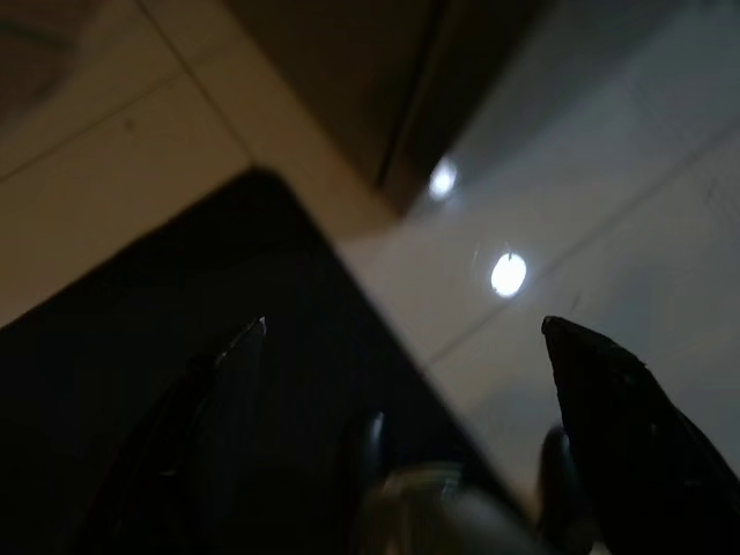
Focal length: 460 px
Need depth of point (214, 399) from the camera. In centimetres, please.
~8.0 cm.
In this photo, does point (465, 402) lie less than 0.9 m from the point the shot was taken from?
Yes.
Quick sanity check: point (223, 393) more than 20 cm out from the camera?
No.
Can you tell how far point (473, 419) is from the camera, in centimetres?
~63.8 cm.
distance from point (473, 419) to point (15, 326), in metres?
~0.648 m.
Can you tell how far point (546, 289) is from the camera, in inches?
~27.0 in.
